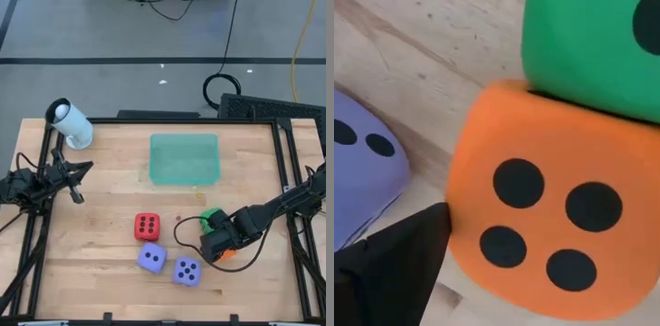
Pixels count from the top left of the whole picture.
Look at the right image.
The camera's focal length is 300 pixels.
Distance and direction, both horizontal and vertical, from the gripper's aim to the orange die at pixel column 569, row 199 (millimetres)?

1 mm to the right / 15 mm up

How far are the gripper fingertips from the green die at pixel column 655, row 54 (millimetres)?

~63 mm

